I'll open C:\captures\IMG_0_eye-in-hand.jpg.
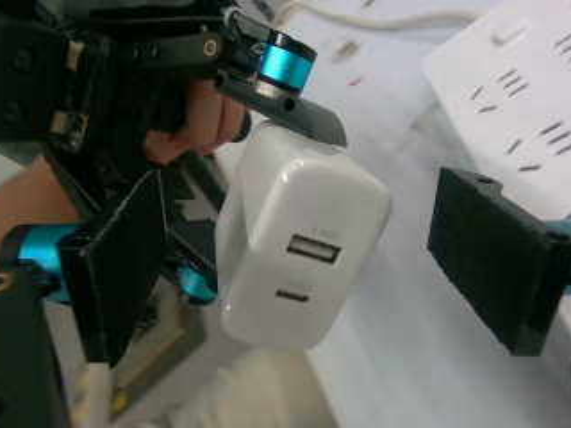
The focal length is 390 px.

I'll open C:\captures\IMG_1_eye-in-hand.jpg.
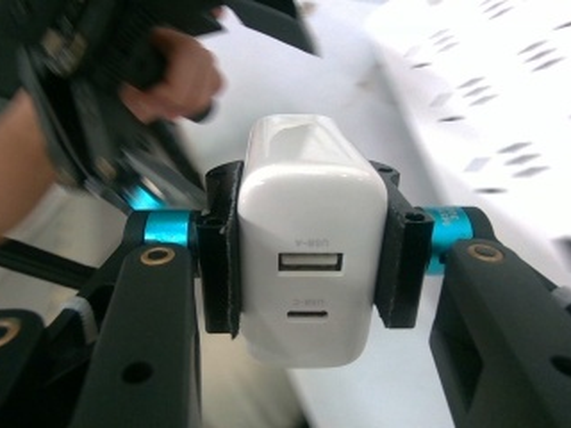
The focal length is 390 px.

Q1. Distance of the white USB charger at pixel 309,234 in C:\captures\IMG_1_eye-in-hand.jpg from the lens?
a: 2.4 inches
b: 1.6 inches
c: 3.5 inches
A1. c

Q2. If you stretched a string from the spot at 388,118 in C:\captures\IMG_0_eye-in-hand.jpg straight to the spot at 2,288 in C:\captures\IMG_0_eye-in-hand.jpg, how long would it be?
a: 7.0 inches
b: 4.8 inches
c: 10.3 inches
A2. c

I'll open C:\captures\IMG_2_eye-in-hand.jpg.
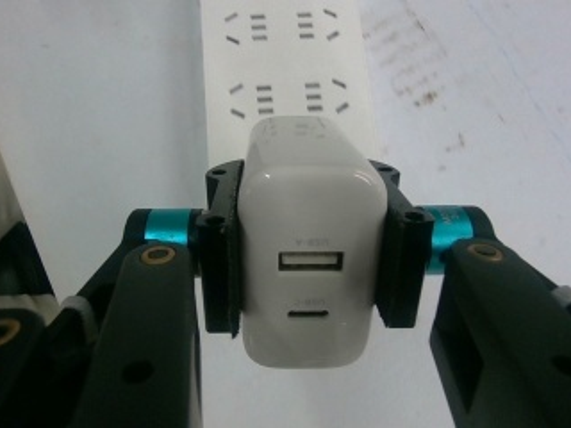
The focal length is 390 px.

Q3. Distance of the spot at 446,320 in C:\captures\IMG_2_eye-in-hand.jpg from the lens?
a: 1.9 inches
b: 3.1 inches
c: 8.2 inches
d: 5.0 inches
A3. b

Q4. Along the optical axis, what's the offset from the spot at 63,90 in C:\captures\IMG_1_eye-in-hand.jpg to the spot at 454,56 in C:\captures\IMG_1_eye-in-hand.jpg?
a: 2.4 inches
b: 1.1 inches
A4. b

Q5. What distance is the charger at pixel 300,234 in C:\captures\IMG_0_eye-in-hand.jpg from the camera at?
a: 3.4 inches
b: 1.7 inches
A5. a

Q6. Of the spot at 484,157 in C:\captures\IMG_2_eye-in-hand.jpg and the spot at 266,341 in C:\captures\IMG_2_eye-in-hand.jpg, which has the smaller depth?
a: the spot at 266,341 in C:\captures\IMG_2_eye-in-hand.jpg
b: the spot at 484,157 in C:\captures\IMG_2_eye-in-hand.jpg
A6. a

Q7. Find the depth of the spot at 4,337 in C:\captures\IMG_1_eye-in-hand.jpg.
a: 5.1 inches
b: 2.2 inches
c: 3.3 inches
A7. b

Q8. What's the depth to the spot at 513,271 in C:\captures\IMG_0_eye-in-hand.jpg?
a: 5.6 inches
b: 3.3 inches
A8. b

